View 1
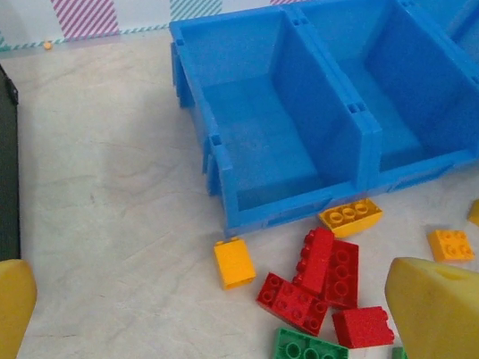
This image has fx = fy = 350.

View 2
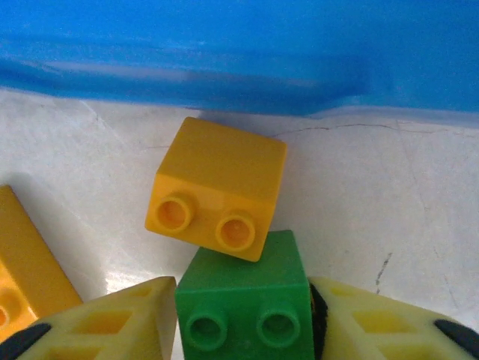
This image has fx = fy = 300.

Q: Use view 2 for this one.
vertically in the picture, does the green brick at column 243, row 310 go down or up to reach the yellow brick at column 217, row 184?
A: up
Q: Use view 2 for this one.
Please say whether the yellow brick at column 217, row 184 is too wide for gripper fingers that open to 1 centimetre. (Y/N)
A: Y
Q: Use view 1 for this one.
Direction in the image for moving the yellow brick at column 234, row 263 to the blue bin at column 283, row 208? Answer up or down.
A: up
